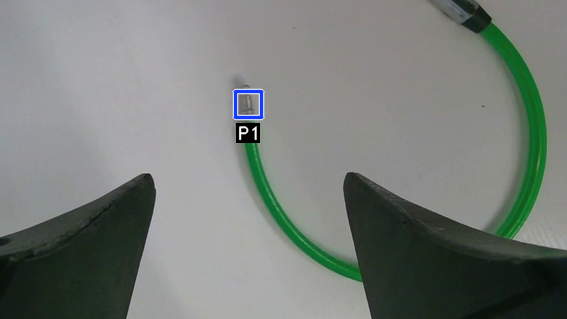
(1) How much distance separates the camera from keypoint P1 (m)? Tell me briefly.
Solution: Roughly 0.297 metres from the viewpoint.
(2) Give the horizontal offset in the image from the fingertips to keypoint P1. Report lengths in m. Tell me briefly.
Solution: 0.002 metres to the left, approximately.
